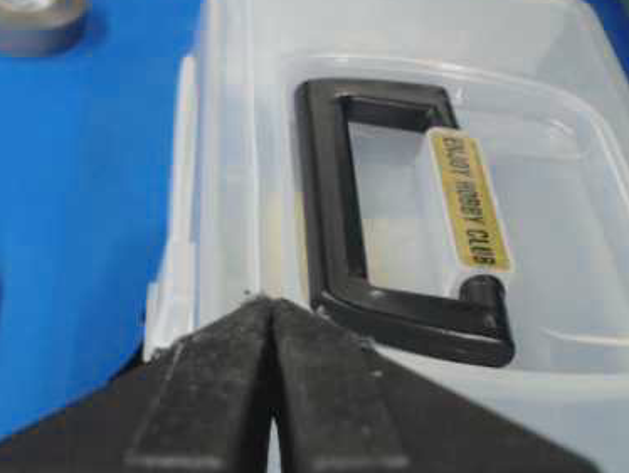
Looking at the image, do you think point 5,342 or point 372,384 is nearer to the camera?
point 372,384

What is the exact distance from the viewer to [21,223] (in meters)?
0.49

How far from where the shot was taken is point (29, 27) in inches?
22.69

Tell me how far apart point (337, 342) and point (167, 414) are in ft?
0.11

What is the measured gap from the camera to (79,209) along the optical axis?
0.51 m

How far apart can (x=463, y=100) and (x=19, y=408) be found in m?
0.23

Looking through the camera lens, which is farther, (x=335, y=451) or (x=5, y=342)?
(x=5, y=342)

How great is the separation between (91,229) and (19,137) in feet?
0.24

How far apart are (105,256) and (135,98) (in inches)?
4.85

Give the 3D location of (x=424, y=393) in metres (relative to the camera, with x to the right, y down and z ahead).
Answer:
(0.012, 0.017, 0.117)

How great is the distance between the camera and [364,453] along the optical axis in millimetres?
100

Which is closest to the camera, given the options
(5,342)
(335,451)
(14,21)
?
(335,451)

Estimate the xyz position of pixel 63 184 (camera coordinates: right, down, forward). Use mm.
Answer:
(-119, -25, 517)

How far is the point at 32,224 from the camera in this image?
49.2cm

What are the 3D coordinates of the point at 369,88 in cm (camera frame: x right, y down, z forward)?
(2.3, -6.2, 46.3)

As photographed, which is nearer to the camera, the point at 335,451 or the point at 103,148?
the point at 335,451

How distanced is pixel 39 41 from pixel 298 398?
50.3 cm

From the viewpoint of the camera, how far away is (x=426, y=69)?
48.0cm

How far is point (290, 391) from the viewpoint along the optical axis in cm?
12.0

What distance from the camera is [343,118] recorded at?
44.8 centimetres

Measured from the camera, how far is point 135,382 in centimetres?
12.2

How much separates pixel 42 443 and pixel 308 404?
1.11 inches

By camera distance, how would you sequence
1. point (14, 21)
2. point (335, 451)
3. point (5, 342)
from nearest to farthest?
point (335, 451) < point (5, 342) < point (14, 21)
